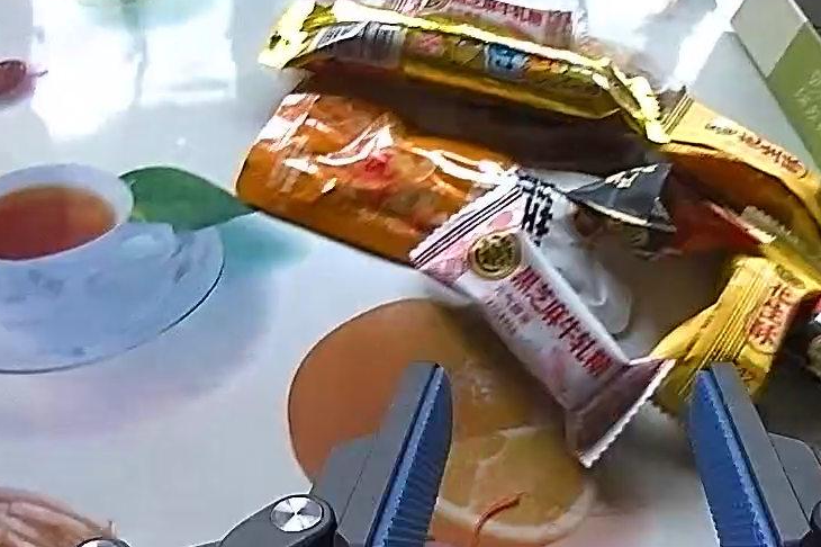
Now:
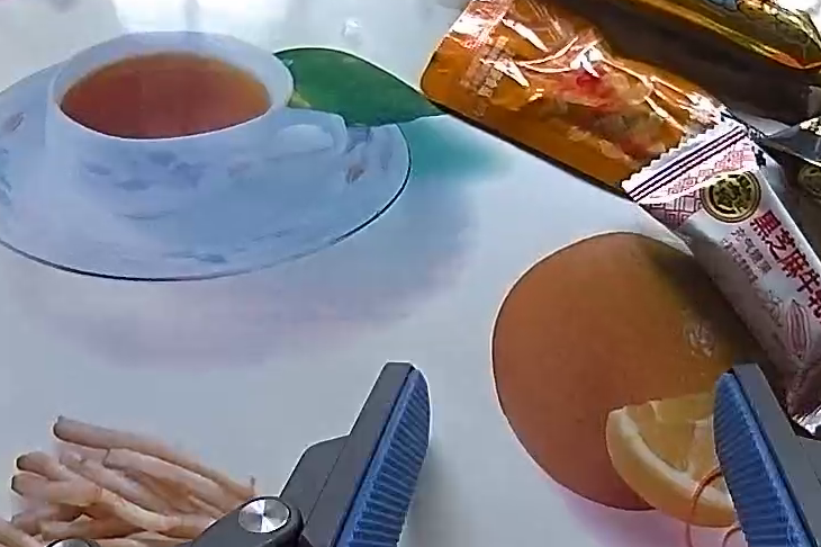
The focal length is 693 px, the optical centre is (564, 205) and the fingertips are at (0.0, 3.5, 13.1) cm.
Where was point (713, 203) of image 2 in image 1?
[479, 264]
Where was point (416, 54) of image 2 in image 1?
[233, 162]
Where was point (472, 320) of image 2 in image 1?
[273, 386]
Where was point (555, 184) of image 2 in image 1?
[346, 262]
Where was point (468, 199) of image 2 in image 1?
[272, 284]
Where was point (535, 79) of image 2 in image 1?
[328, 171]
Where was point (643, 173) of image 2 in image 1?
[424, 243]
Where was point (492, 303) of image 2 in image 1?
[288, 371]
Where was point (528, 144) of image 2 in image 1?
[323, 230]
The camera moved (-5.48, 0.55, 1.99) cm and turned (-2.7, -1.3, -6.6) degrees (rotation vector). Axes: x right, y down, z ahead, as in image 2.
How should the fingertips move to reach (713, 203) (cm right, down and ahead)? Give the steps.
Match in image 1: (479, 264)
Lens distortion: small
With the camera's turn undone = (479, 264) rotated by (2.7, 1.3, 6.6) degrees = (491, 222)
Parallax in x = 491 − 713 = -222 px
Pixels from centre = 491 − 564 = -73 px
Depth = (focal length × move right − pixels from centre × move ahead) ÷ parallax = (693 × (-5.48) − (-73) × 1.99) ÷ (-222) = (-3797.64 − (-145.27)) ÷ (-222) = -3652.37 ÷ (-222) = 16.5 cm
Right of the camera = (x − centre x) × depth ÷ focal length = (713 − 564) × 16.5 ÷ 693 = 3.5 cm
Down from the camera = (y − centre y) × depth ÷ focal length = (203 − 205) × 16.5 ÷ 693 = 0.0 cm
Offset = (right, down, depth) − fingertips = (3.5, 0.0, 16.5) − (0.0, 3.5, 13.1) = (3.5, -3.5, 3.4) cm
Is that point where the fingertips would close? no
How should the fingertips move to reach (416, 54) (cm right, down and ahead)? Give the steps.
Match in image 1: (233, 162)
Lens distortion: too large to triangulate
Estimated depth ≈ 17.5 cm
Right of the camera = (x − centre x) × depth ÷ focal length = (416 − 564) × 17.5 ÷ 693 = -3.7 cm
Down from the camera = (y − centre y) × depth ÷ focal length = (54 − 205) × 17.5 ÷ 693 = -3.8 cm
Offset = (right, down, depth) − fingertips = (-3.7, -3.8, 17.5) − (0.0, 3.5, 13.1) = (-3.7, -7.3, 4.4) cm
Is that point where the fingertips would close? no
